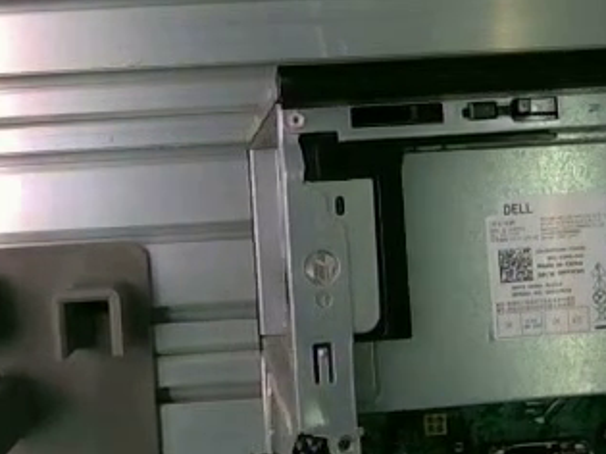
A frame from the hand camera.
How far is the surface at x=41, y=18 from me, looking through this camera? Roughly 36.7 centimetres
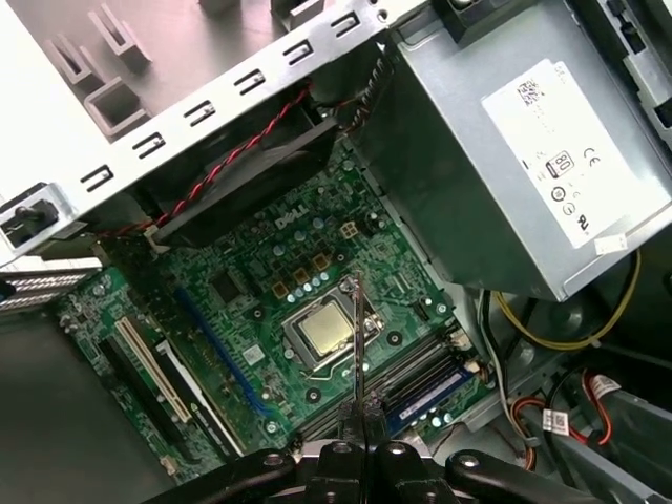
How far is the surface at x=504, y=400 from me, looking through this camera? Roughly 31.6 centimetres
